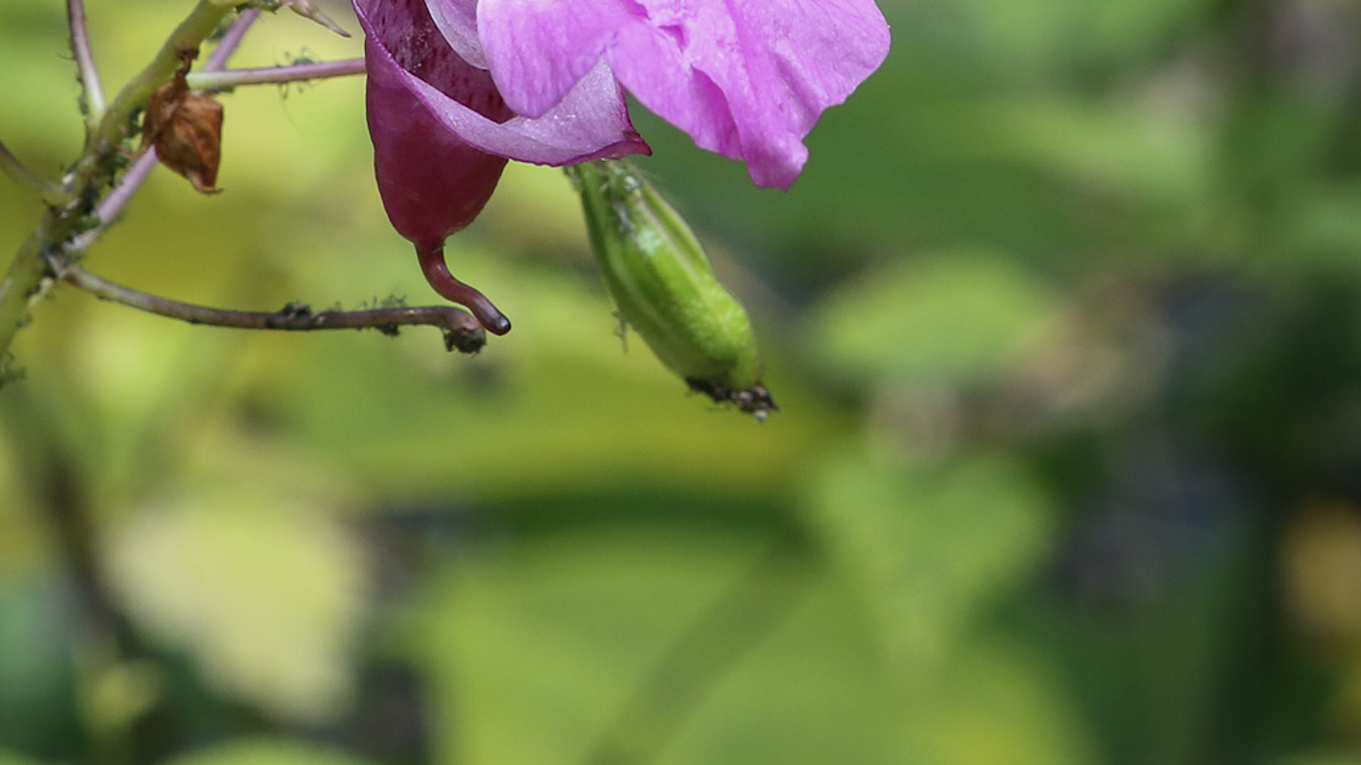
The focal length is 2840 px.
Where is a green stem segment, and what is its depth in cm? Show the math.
Location: (293, 312)
Edge pixels: (63, 279), (484, 331)
Apparent size = √((484 - 63)² + (331 - 279)²) = 424 px
Actual size ≈ 2.2 cm
Depth = focal length · actual size / apparent size = 2840 · 2.2 / 424 = 14.7 cm
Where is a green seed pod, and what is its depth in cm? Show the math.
Location: (668, 287)
Edge pixels: (585, 163), (758, 416)
Apparent size = √((758 - 585)² + (416 - 163)²) = 306 px
Actual size ≈ 1.6 cm
Depth = focal length · actual size / apparent size = 2840 · 1.6 / 306 = 14.8 cm
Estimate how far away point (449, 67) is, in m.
0.149
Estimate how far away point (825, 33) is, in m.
0.145
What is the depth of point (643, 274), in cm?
14.7
